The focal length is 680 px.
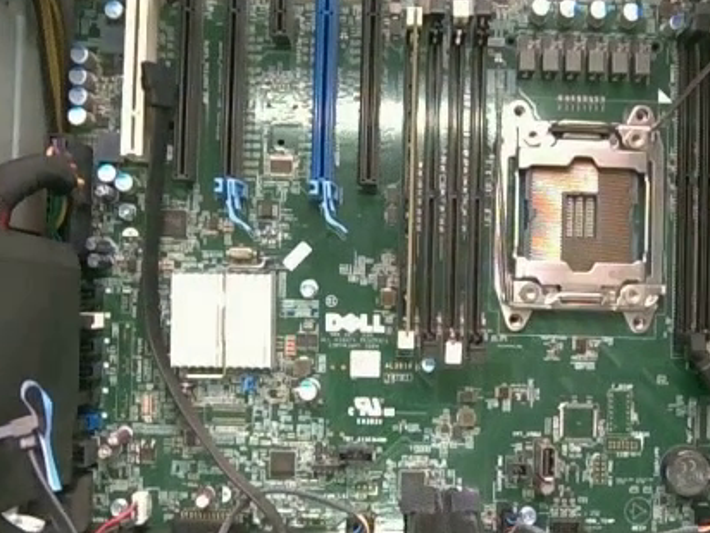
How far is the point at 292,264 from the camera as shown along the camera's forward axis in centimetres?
30.8

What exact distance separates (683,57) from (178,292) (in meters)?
0.249

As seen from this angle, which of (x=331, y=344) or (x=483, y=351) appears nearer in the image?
(x=483, y=351)

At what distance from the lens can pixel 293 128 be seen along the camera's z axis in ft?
1.026

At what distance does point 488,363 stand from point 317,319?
0.079m

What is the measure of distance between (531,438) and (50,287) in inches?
8.22

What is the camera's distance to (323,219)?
1.013 ft

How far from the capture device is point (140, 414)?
308 mm

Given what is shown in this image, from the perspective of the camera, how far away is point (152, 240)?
30.6 centimetres

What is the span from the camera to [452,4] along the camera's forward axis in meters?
0.296

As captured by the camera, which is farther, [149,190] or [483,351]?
[149,190]

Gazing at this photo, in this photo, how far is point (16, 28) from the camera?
0.291 metres

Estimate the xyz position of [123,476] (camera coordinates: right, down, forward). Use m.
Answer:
(-0.103, 0.094, 0.307)

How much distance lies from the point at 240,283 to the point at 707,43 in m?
0.235

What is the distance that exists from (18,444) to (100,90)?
170mm

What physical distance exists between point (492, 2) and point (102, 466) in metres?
0.274

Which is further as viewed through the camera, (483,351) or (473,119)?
(473,119)

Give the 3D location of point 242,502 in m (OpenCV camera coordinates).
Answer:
(-0.049, 0.103, 0.296)

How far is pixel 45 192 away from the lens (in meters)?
0.298

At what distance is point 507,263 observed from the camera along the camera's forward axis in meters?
0.301

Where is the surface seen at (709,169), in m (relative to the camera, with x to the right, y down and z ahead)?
(0.160, -0.044, 0.297)
